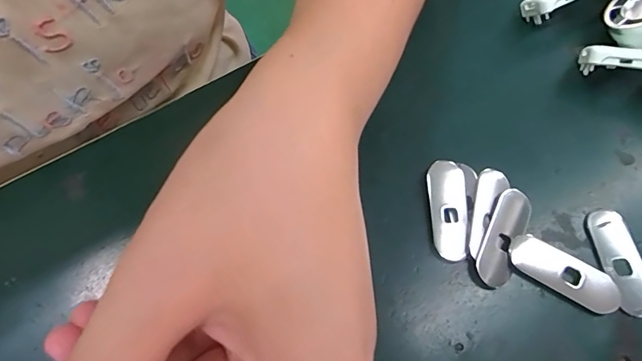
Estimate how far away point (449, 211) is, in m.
0.20
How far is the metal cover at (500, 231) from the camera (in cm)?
20.2
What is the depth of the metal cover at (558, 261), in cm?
19.5
